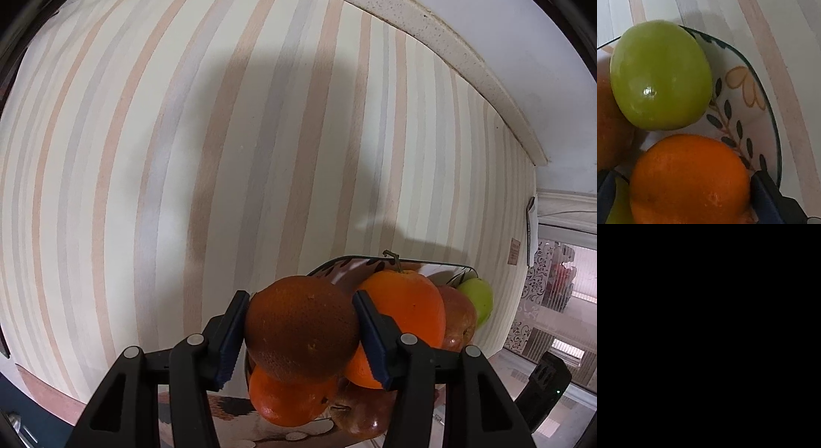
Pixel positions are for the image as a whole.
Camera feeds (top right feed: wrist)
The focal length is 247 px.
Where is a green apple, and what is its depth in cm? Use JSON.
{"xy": [659, 74], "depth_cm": 11.1}
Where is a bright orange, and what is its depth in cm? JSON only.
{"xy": [690, 194], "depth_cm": 9.7}
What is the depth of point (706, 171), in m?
0.100
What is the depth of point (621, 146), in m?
0.137
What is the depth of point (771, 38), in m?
0.151
